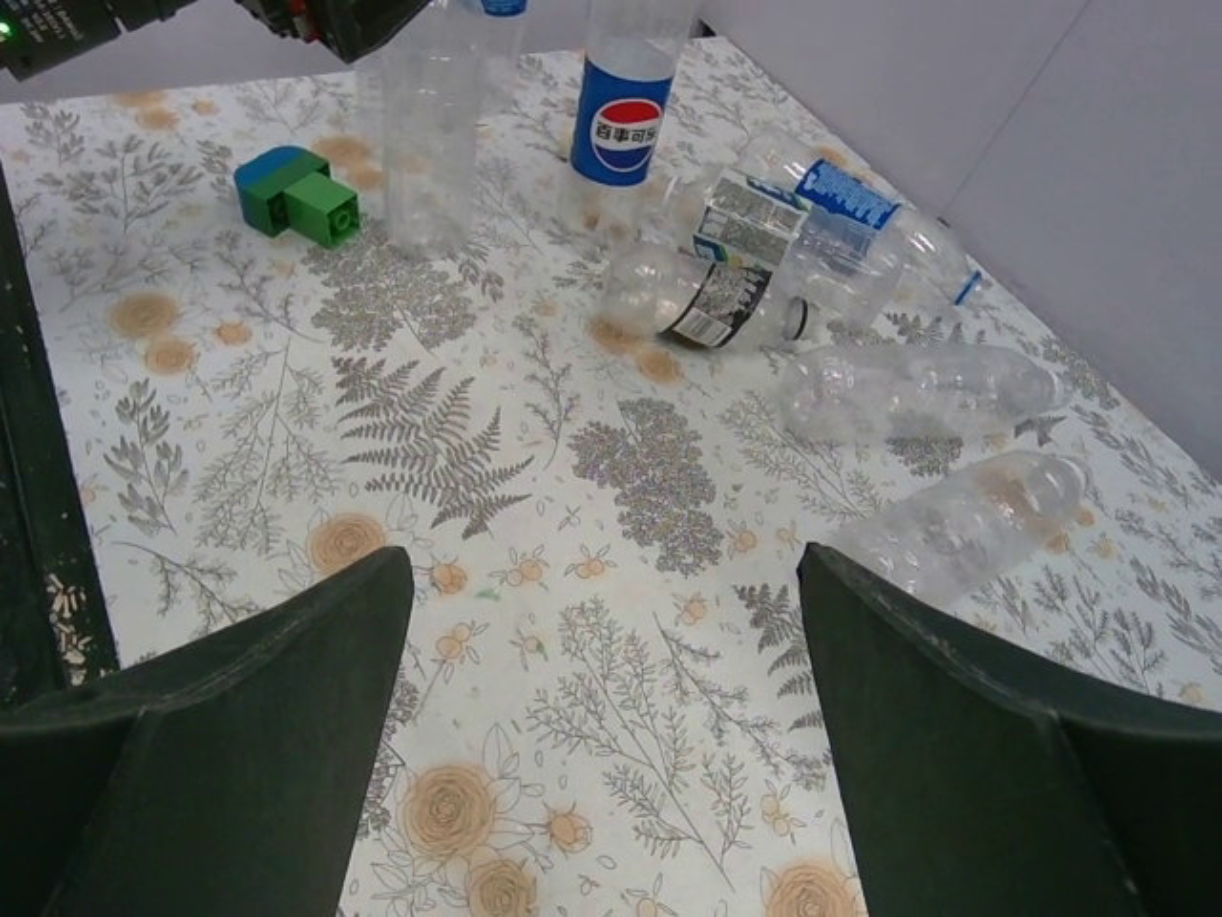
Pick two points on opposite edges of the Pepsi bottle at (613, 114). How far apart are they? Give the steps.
Physical span ≈ 5.5 cm
Opposite edges: (579, 105), (660, 127)
Span in pixels = √((660 - 579)² + (127 - 105)²) = 84 px
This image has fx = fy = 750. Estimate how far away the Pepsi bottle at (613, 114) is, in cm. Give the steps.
Depth = focal length × physical span / span in pixels = 750 × 5.5 / 84 = 49.1 cm
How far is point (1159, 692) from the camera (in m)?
0.440
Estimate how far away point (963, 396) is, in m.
0.489
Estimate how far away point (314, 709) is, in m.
0.101
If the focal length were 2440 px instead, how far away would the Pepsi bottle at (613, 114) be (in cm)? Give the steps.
Depth = focal length × physical span / span in pixels = 2440 × 5.5 / 84 = 159.8 cm
